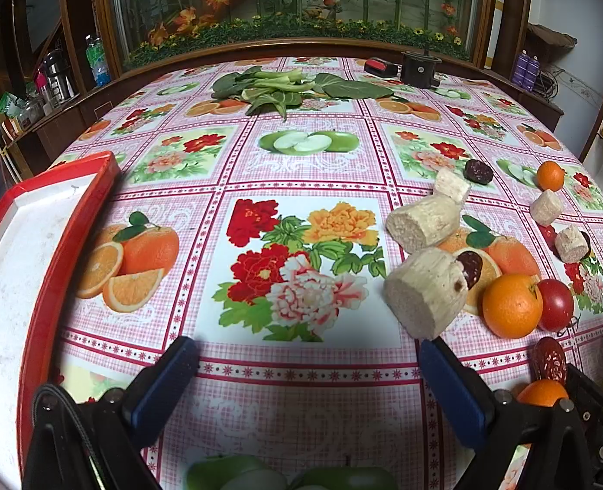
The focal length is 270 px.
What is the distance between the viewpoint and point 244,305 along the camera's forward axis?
0.124m

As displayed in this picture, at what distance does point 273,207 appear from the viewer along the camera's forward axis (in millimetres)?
168

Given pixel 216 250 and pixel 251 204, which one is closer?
pixel 216 250

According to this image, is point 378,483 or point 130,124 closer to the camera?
point 378,483

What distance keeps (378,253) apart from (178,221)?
0.128m

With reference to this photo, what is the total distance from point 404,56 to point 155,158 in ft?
1.362

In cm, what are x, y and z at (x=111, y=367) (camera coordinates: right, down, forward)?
(-9.9, 6.1, 10.0)

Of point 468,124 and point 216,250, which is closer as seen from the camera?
point 216,250

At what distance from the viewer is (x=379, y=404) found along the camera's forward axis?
93 mm

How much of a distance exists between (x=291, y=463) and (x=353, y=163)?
19.6 cm

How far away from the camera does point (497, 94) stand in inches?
14.74

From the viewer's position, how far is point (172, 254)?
14.6cm

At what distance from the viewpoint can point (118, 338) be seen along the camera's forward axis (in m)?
0.111

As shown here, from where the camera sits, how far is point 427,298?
0.090m

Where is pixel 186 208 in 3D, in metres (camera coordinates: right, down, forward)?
(-0.080, -0.026, 0.172)

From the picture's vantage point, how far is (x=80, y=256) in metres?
0.148

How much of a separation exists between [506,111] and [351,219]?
1.436 ft

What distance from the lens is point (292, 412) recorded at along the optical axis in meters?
0.092

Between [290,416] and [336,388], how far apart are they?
0.022 m

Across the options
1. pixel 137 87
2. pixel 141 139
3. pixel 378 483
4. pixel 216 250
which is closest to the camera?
pixel 378 483

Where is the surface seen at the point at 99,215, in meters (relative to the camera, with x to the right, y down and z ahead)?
(-0.169, -0.028, 0.175)

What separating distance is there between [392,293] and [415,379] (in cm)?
4.1

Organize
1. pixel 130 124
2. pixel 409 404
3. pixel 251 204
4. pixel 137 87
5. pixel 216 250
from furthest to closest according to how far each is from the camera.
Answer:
pixel 137 87 → pixel 130 124 → pixel 251 204 → pixel 216 250 → pixel 409 404
